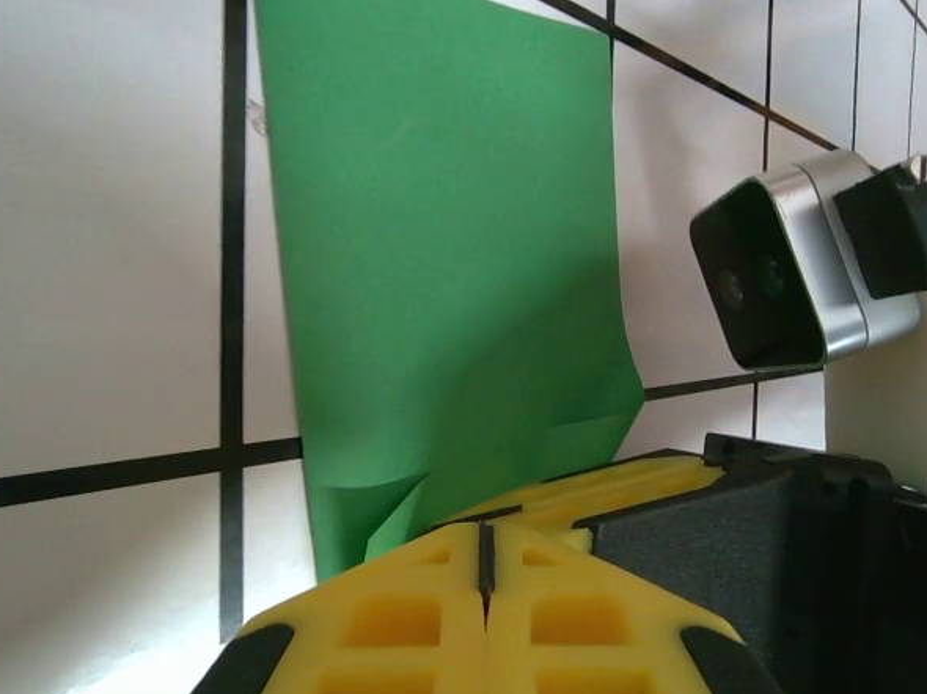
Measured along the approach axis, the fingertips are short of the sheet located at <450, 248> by 5.6 centimetres.
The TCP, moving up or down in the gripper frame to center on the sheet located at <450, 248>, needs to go 2.9 centimetres up.
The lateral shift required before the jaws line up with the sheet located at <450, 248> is 0.8 centimetres to the left.
